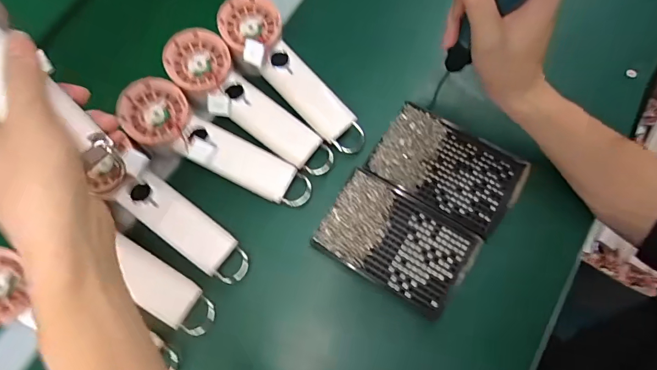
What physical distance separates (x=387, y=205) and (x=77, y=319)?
264mm

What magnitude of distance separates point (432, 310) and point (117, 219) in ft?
1.044

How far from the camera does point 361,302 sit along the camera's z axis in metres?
0.451

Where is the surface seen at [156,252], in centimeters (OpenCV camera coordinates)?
(-16.3, 6.3, 38.3)

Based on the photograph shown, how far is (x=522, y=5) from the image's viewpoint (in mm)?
293

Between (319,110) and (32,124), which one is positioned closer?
(32,124)

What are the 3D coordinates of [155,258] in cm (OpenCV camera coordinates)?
(-16.2, 6.9, 37.9)

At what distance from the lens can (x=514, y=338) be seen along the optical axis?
16.36 inches

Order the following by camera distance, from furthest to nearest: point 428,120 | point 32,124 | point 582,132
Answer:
1. point 428,120
2. point 582,132
3. point 32,124

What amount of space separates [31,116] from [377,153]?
0.274 meters

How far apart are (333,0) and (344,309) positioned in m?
0.530

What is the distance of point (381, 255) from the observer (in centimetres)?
37.8

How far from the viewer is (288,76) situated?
16.30 inches

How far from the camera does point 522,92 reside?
336 mm

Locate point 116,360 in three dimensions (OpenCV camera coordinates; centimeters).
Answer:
(-11.0, 9.1, 21.1)

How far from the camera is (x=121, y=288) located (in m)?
0.233

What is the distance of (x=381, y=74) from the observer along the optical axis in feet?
2.814

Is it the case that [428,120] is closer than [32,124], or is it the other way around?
[32,124]

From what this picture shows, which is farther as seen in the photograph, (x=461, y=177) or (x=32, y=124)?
(x=461, y=177)

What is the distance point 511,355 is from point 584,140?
224 mm

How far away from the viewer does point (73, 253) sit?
0.215m

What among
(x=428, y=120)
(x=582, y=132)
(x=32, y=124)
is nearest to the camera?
(x=32, y=124)

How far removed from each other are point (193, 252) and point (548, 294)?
35.9 centimetres
